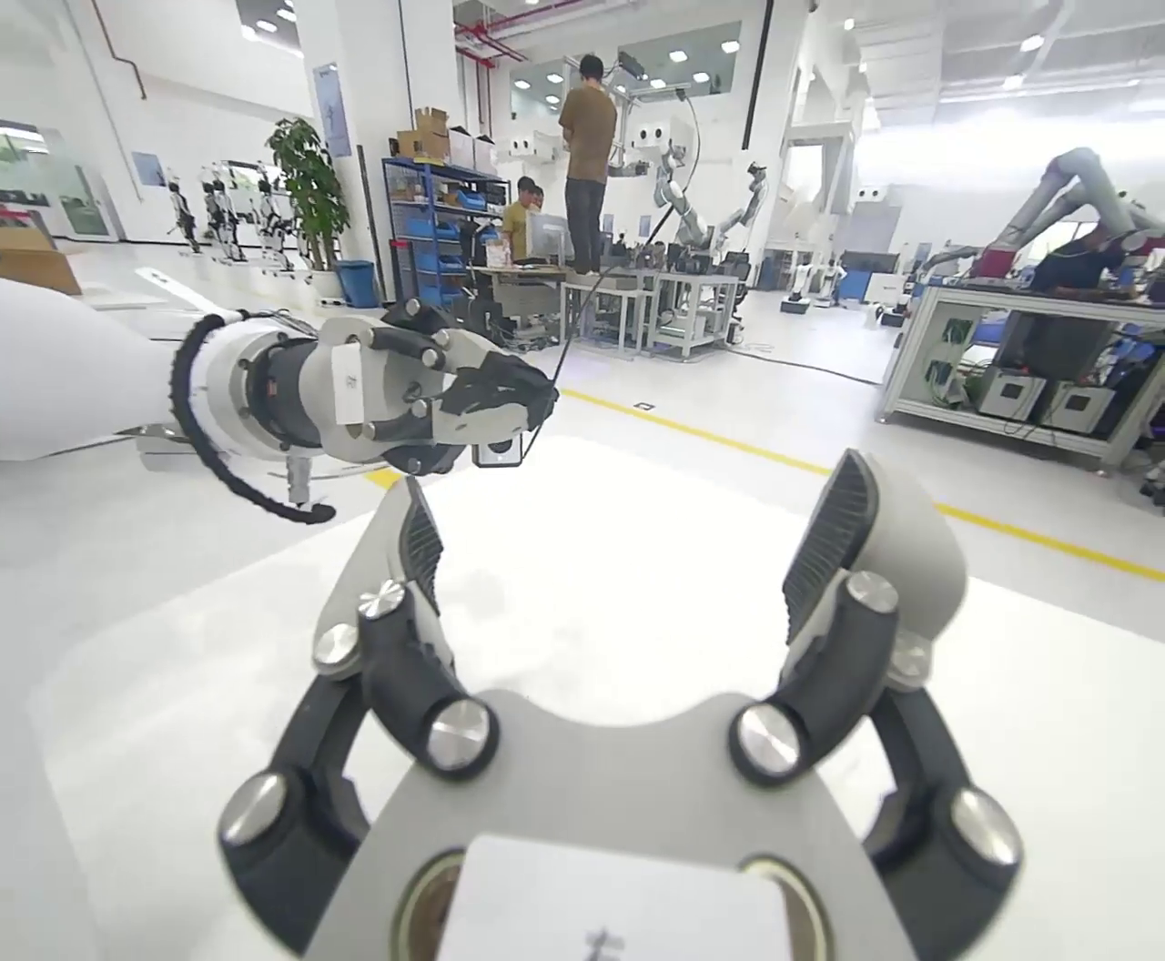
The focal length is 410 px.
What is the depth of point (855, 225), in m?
5.64
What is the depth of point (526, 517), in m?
0.51
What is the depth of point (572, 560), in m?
0.45
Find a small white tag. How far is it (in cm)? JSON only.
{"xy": [346, 359], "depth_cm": 19.4}
